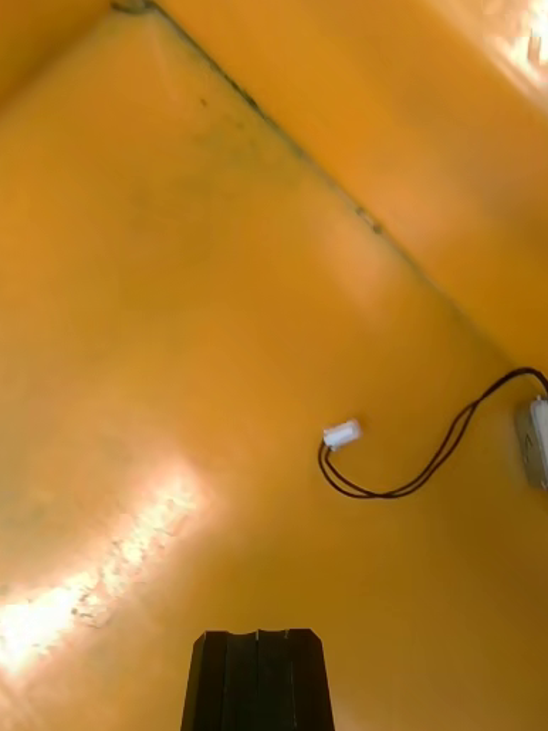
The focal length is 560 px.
Estimate how far from the lens the point at 324,94 is. Reply in plain English.
Its depth is about 5 inches.

Measure the straight-line distance from the point at 324,94 to the point at 433,632. Reply in plain English.
I'd say 5 inches.

Taking depth into account, what's the distance between the point at 386,525 and the point at 165,145? Reply in plain English.
The distance is about 5 inches.

Estimate the camera's range to the point at 534,592. Reply in plain English.
It's about 6 inches away.

Camera distance of the point at 433,632? Reply in plain English.
Roughly 5 inches from the viewpoint.

I'm wondering how far the point at 534,592 is from the point at 362,517. Reply in plain English.
~2 inches

The point at 533,508: more than 2.4 inches from the lens or not? Reply YES or NO.
YES

